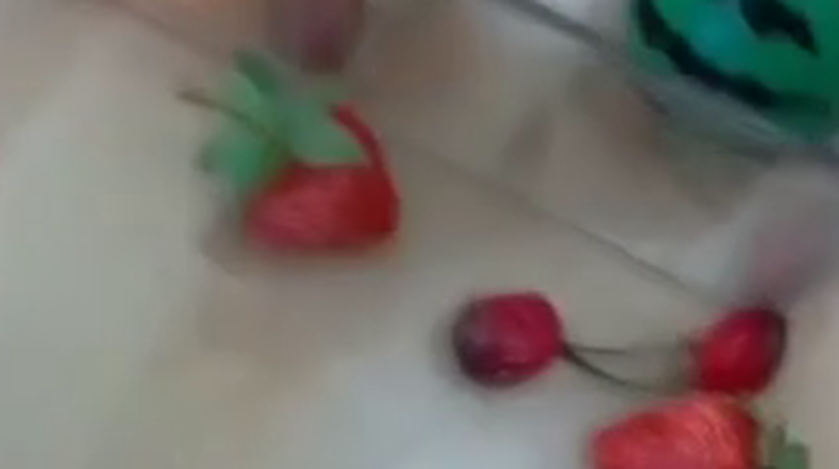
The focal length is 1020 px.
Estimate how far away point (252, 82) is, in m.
0.21
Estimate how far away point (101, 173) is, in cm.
21.9
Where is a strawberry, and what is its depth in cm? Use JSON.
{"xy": [684, 458], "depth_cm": 20.5}
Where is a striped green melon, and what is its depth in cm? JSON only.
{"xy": [784, 10], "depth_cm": 18.7}
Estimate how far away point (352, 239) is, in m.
0.21
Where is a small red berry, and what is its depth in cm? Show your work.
Location: (505, 326)
Opposite edges: (452, 339), (561, 339)
Apparent size = 561 − 452 = 109 px
Actual size ≈ 2.4 cm
Depth = focal length × actual size / apparent size = 1020 × 2.4 / 109 = 22.5 cm
